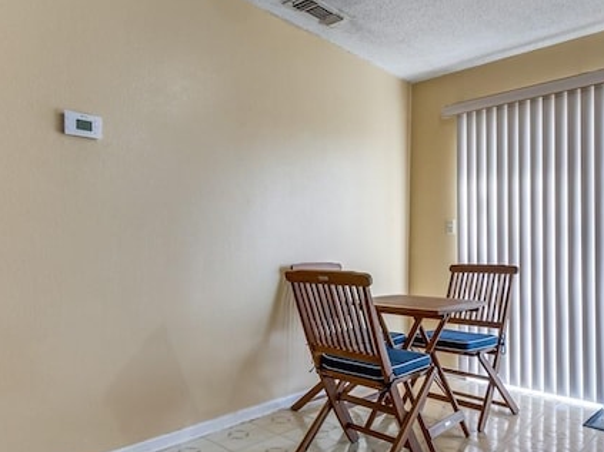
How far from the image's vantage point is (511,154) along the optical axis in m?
3.38

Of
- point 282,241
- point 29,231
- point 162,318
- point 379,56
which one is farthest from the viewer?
point 379,56

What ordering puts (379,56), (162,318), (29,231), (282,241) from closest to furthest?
(29,231) → (162,318) → (282,241) → (379,56)

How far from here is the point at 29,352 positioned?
199cm

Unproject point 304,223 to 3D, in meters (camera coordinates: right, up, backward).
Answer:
(0.03, 0.02, -3.16)

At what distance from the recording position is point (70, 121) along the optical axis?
213cm

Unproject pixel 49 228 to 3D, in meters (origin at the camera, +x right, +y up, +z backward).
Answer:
(-1.10, -0.02, -2.06)

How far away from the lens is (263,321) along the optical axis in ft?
9.45

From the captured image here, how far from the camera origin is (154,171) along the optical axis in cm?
241

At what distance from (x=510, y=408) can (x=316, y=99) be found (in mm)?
2421

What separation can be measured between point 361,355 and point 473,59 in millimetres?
2698

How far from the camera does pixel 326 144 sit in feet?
11.0

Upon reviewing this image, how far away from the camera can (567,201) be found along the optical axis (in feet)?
10.0

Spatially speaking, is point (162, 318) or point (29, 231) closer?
point (29, 231)

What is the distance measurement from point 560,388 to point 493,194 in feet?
4.82

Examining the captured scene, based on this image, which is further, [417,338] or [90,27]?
[417,338]

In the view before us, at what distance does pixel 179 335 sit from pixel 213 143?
109 centimetres

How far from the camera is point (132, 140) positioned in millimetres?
2334

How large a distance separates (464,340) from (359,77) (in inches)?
85.1

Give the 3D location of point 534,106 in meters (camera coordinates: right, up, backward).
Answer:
(1.69, 0.87, -3.27)

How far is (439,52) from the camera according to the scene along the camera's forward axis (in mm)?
3450

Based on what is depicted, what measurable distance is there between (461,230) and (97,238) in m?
2.69

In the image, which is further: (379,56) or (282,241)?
(379,56)
